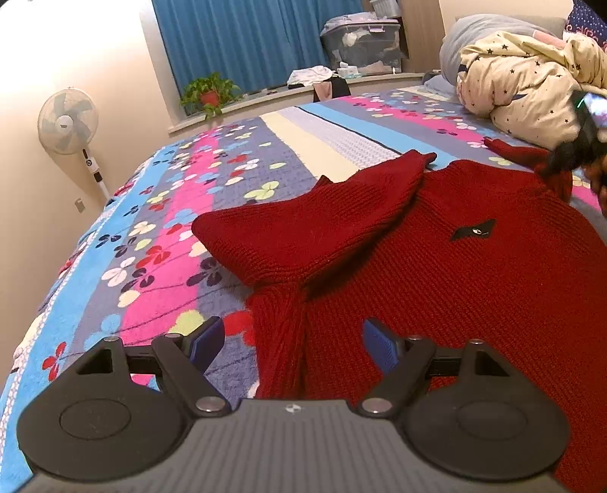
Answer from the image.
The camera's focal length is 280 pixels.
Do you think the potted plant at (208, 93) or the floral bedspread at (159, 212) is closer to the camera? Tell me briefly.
The floral bedspread is the nearer one.
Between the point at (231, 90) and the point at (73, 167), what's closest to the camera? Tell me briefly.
That's the point at (73, 167).
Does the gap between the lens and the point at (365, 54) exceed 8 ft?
no
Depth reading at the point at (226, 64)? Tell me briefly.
6.6 ft or so.
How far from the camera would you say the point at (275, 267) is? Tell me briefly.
0.8 ft from the camera.
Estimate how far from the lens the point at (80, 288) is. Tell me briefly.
I'd estimate 1.3 ft.
